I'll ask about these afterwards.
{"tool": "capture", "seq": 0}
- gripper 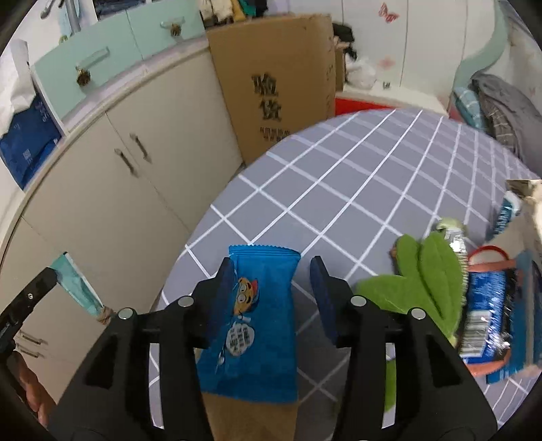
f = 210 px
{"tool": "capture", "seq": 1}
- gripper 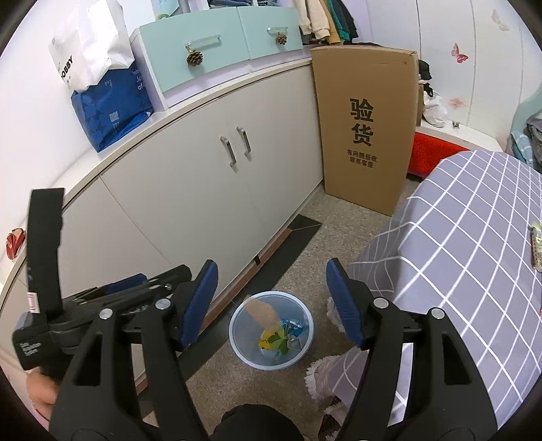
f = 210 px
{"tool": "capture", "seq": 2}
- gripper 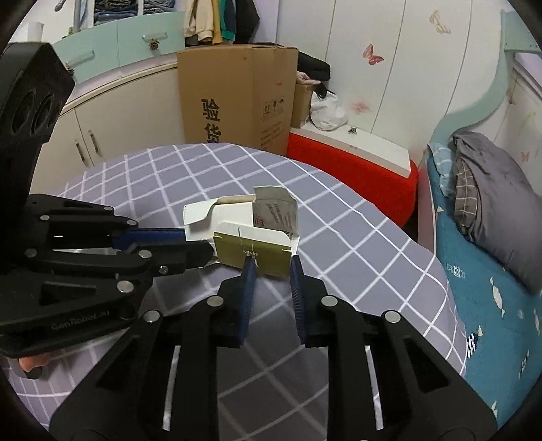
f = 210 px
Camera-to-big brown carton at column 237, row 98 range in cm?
71.1 centimeters

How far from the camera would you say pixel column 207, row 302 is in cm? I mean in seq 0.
7.8 centimeters

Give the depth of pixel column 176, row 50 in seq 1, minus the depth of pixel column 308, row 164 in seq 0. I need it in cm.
25.3 centimeters

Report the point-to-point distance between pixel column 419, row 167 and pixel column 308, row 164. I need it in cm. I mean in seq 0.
11.7 centimeters

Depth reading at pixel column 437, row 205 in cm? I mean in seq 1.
17.5 centimeters

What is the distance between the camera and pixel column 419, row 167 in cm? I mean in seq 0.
16.9 centimeters

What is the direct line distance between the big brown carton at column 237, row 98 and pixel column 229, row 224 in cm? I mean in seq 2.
73.2 centimeters

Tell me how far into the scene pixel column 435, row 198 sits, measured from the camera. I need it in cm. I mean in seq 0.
14.5 centimeters

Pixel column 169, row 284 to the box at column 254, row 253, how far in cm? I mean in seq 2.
7.4 centimeters

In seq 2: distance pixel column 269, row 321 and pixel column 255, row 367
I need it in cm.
3.4 centimeters

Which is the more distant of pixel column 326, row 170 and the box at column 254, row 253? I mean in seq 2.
pixel column 326, row 170

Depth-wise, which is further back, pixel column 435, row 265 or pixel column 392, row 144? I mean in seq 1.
pixel column 392, row 144

